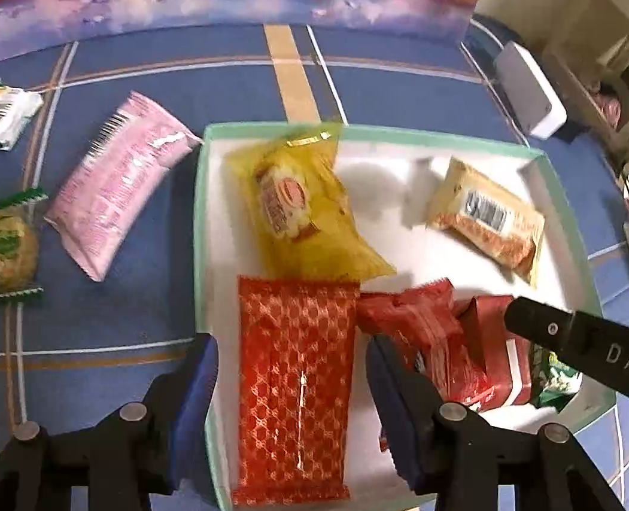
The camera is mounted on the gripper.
Range to the white tray at 411,221?
25.1 cm

If you measured straight from the orange-red packet at 495,346 to the wrapped cookie at 4,245 with a ruler, what would you get?
29.9 cm

What's the range from the camera to the yellow packet at 309,209?
18.3 cm

